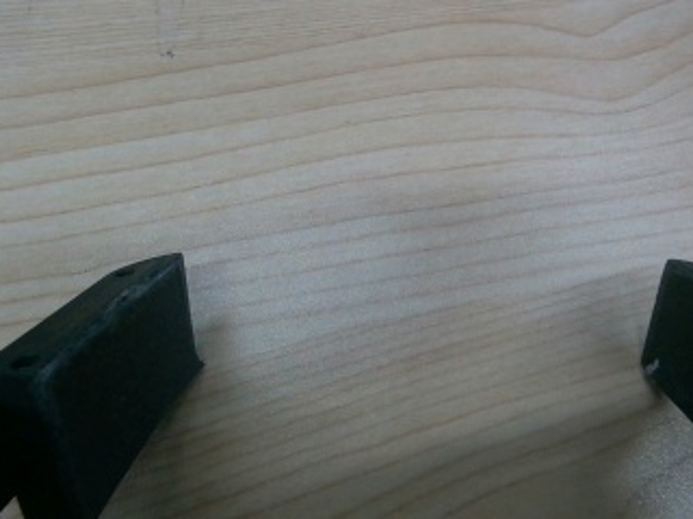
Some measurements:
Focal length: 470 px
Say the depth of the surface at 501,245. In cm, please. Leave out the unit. 10.5
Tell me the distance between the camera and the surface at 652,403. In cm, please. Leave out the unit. 9.0
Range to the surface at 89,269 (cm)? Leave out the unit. 10.9
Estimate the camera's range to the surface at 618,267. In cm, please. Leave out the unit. 10.2
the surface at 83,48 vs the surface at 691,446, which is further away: surface at 83,48
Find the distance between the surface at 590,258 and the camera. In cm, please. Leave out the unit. 10.3
